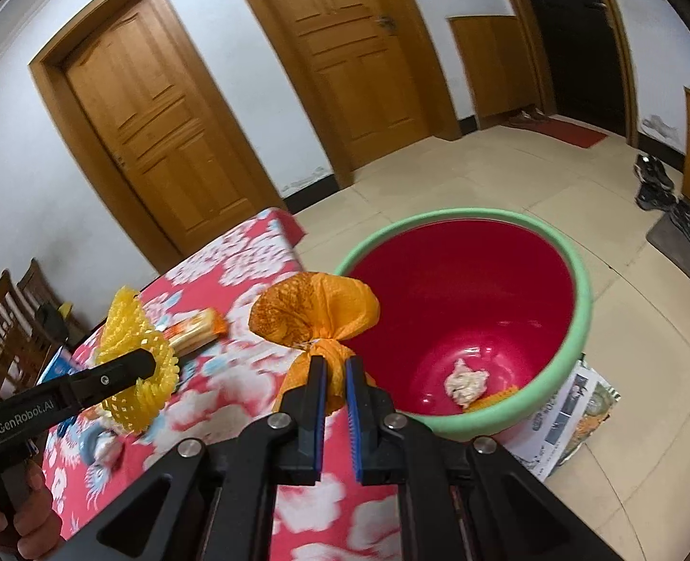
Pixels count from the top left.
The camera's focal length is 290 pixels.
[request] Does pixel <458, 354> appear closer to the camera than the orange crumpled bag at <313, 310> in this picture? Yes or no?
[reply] no
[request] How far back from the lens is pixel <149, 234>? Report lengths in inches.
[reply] Approximately 65.5 inches.
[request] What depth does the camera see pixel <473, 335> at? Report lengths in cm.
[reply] I'd estimate 41.9 centimetres.
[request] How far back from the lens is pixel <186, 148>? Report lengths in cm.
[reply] Estimated at 155.1 centimetres.
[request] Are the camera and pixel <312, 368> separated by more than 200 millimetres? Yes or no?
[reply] no
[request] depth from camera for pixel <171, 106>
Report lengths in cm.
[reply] Somewhere near 136.0 centimetres.
